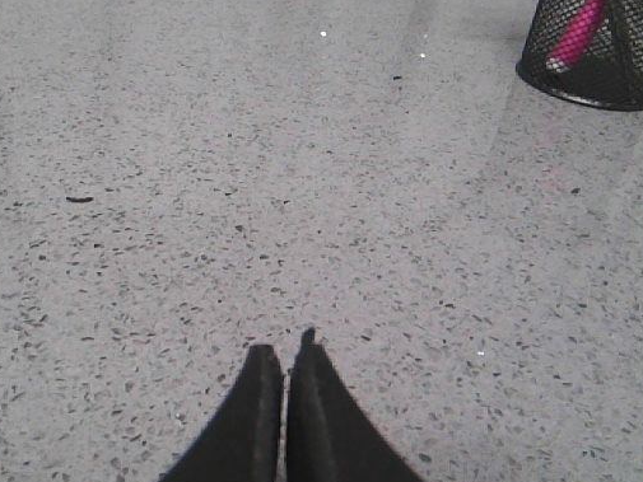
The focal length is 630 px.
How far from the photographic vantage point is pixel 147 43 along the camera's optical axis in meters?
0.350

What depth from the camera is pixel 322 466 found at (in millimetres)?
77

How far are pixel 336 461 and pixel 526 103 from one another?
0.299 m

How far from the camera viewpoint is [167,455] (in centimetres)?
14.8

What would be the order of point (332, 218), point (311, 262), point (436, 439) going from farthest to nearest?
point (332, 218) > point (311, 262) > point (436, 439)

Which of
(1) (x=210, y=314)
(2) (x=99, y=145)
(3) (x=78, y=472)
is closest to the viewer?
(3) (x=78, y=472)

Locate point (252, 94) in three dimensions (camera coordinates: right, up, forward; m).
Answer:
(-0.035, 0.074, 0.313)

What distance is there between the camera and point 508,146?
297 mm

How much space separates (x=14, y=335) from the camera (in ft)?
0.558

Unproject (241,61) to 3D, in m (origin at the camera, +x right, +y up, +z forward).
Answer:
(-0.045, 0.100, 0.345)

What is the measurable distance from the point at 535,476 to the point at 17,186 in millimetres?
192

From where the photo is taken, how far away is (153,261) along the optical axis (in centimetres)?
20.2

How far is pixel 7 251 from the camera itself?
0.645 feet

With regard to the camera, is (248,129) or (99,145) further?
(248,129)

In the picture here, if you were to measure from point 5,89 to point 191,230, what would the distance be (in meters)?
0.140

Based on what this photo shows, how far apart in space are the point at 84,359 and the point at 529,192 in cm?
18.6

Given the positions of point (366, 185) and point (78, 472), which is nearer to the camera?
point (78, 472)

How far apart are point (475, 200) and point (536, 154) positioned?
0.191 feet

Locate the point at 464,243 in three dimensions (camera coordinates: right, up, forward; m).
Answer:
(0.051, -0.001, 0.231)

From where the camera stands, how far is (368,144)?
0.284 m

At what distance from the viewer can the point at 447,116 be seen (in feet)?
1.039

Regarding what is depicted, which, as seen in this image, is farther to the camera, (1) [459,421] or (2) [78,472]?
(1) [459,421]
